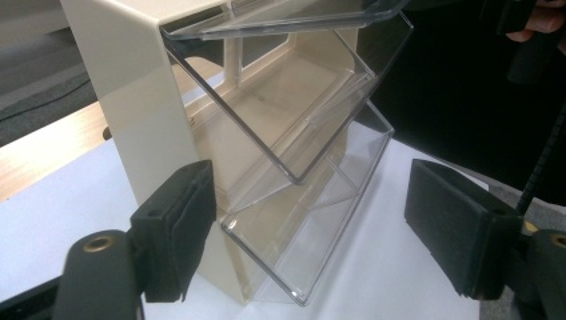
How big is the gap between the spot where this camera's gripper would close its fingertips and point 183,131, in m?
0.074

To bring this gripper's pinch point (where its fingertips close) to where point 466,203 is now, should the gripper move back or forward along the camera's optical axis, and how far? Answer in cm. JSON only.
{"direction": "back", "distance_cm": 4.1}

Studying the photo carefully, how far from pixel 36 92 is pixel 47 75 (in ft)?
0.474

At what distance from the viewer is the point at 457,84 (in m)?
1.036

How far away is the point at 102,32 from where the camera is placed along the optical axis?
0.444 feet

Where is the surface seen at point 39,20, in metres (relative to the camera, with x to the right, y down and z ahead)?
(-1.052, -0.603, 1.241)

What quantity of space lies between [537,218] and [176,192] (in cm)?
179.5

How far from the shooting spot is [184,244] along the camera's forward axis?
0.074 meters

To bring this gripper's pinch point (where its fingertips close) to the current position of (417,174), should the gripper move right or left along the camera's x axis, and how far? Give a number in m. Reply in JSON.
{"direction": "right", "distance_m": 0.033}

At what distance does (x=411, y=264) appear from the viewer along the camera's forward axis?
34.1cm

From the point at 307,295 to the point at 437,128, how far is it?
3.889 ft

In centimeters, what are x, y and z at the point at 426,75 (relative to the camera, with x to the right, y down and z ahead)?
(52.2, -31.0, 105.1)

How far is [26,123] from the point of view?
1.269 m

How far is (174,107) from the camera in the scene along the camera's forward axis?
0.461 ft

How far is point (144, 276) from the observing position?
0.066 meters

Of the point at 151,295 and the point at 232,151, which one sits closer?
the point at 151,295

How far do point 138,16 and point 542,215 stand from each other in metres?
1.839

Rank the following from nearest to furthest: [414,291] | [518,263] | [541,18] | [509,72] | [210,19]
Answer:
[518,263] < [210,19] < [541,18] < [509,72] < [414,291]

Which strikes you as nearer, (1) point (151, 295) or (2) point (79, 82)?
(1) point (151, 295)

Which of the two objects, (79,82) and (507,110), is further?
(79,82)

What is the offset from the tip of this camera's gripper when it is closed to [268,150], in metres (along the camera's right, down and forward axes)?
(-0.016, -0.012, 0.021)

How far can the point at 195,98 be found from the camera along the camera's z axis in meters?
0.139

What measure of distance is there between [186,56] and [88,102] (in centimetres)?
160.3

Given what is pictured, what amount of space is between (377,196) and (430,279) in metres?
0.118

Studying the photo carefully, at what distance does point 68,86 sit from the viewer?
146.9cm

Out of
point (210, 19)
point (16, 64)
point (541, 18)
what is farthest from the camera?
point (16, 64)

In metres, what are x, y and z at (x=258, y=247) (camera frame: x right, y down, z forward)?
(-0.019, 0.067, 0.223)
